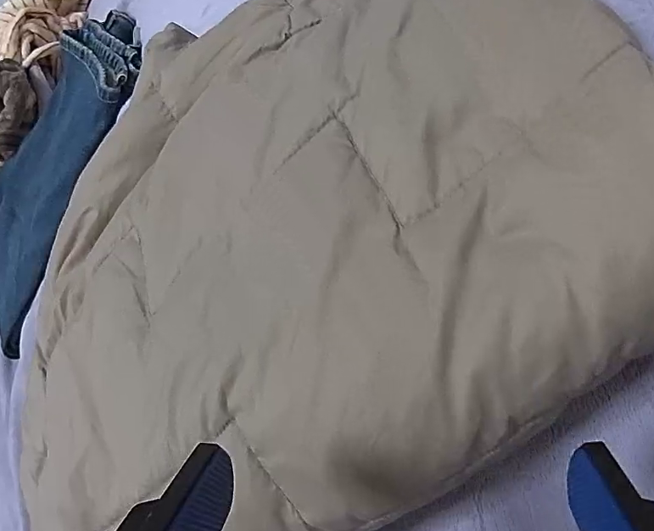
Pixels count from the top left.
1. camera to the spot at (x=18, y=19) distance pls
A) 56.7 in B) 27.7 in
B
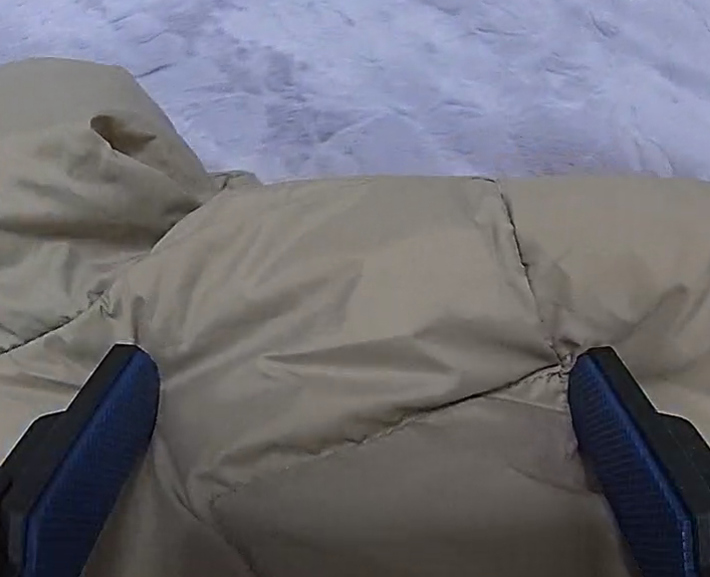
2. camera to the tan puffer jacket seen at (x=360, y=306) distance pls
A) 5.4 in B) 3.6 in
A
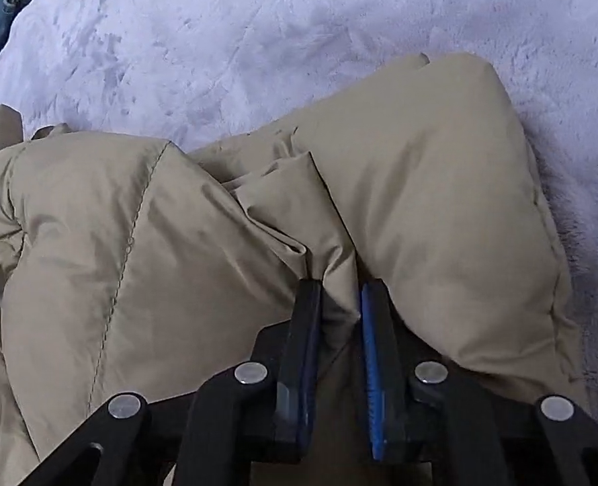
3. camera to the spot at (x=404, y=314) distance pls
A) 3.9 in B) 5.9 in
A
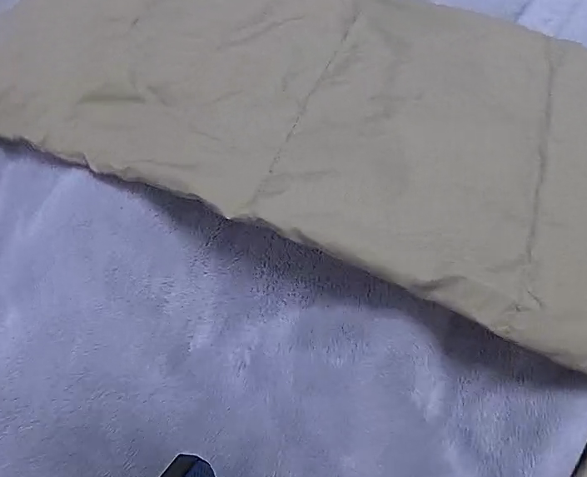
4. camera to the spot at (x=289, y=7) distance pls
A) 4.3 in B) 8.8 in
B
